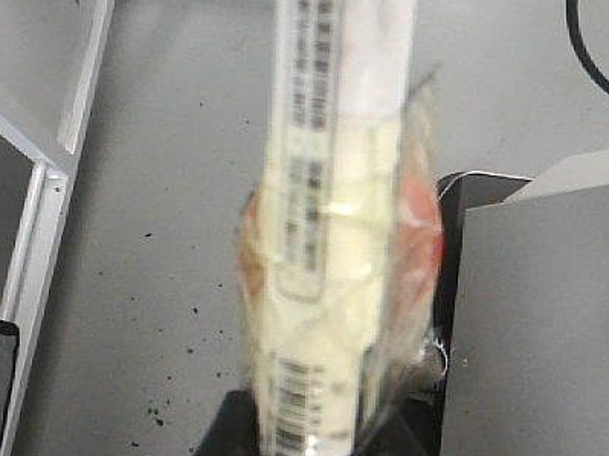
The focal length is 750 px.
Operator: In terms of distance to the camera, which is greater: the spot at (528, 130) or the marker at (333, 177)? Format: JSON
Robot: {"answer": "spot at (528, 130)"}
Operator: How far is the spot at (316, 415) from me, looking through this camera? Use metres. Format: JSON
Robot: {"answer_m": 0.10}
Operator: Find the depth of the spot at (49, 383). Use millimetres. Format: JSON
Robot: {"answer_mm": 1003}
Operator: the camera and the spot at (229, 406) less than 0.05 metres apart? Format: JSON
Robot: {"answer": false}
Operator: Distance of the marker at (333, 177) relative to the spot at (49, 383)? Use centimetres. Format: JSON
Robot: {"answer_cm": 100}
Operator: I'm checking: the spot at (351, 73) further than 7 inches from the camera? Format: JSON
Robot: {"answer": false}
